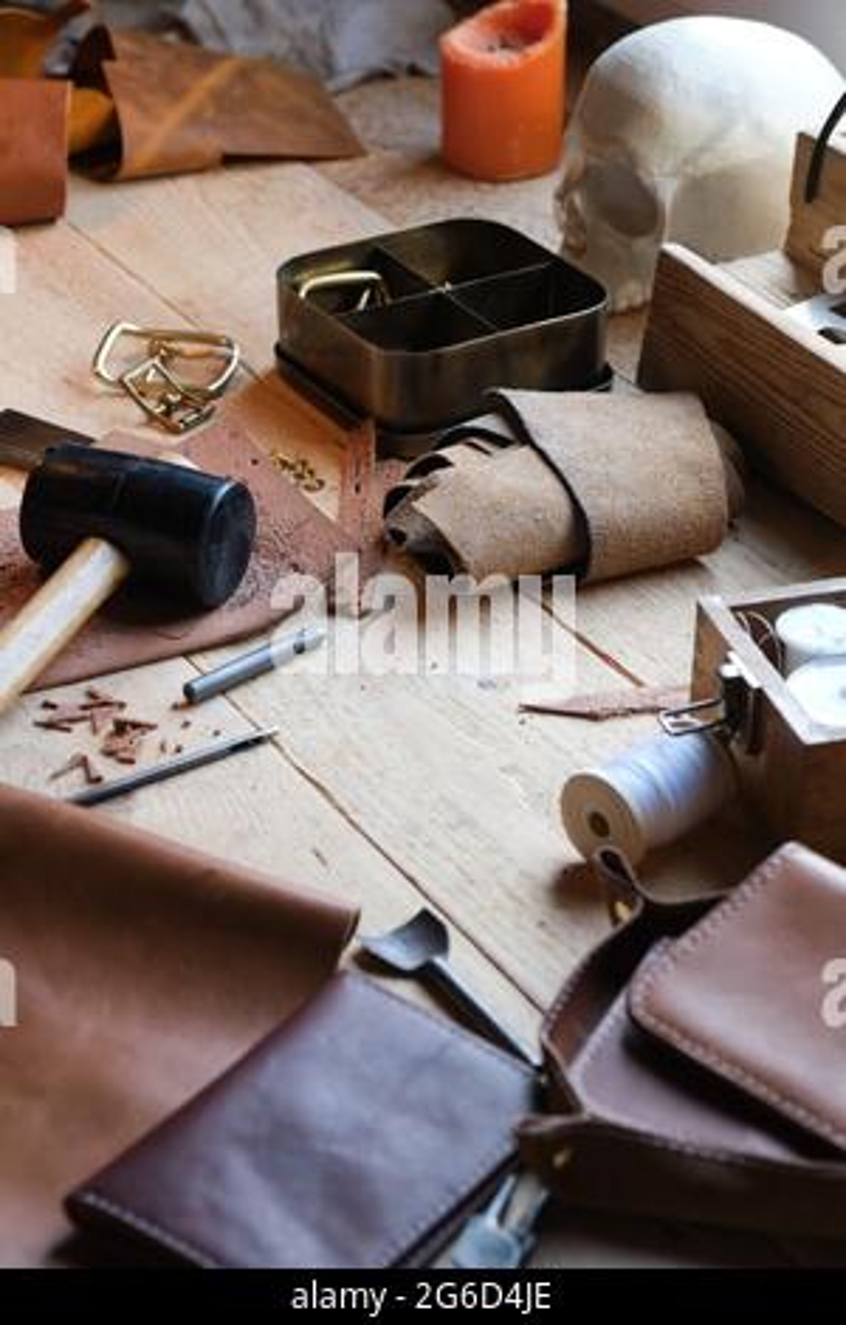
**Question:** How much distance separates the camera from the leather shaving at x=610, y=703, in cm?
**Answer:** Roughly 143.3 cm.

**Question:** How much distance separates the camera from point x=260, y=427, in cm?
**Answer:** Roughly 164.5 cm.

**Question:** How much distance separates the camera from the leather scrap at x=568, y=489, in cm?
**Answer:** Roughly 150.3 cm.

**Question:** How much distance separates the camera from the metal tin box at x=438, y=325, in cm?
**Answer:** Roughly 166.4 cm.

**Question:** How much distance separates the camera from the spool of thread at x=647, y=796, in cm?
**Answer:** Roughly 131.9 cm.

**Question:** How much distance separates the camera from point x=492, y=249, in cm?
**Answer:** Roughly 172.3 cm.

